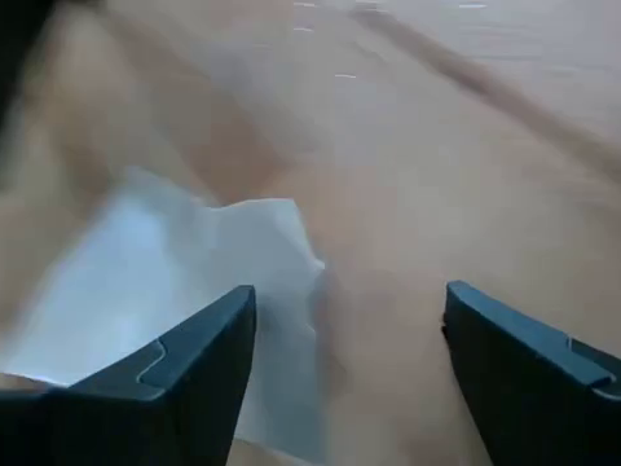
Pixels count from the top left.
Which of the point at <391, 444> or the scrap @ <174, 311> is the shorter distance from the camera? the point at <391, 444>
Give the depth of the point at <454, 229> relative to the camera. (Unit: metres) approximately 0.116 metres
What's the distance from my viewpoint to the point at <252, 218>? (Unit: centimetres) approximately 13.5 centimetres
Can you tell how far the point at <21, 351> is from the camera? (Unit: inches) approximately 5.3 inches
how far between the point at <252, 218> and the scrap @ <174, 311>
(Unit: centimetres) approximately 3.7 centimetres
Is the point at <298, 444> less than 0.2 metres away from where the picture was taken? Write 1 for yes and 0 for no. 1
